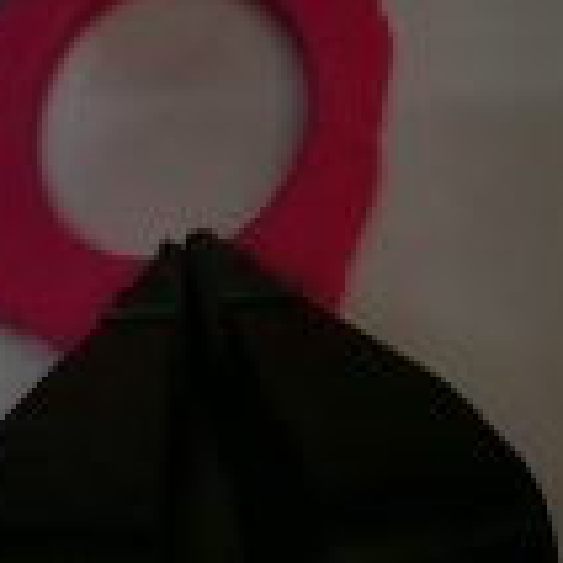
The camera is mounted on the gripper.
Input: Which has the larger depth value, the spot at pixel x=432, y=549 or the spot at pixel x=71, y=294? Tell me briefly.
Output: I'd go with the spot at pixel x=71, y=294.
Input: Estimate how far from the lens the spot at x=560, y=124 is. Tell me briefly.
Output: About 6.3 inches.
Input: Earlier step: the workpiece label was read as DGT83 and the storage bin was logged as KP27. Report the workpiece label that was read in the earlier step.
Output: The workpiece label was read as DGT83.
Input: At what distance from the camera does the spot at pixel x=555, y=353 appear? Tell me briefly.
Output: 5.8 inches, roughly.
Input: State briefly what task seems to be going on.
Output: The gripper seems to be reaching for or holding the edge of a pinkish-red ring-shaped object.
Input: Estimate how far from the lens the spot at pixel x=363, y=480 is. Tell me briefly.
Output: Roughly 3.2 inches.
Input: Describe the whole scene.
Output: A dark gripper with two tapered jaws reaches up from the bottom of a dim, blurry photo. Its tips are at the lower part of a flat-looking pinkish-red object with a large round opening. The background is a plain, pale greyish surface.
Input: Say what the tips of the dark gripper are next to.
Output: The pinkish-red ring's lower edge
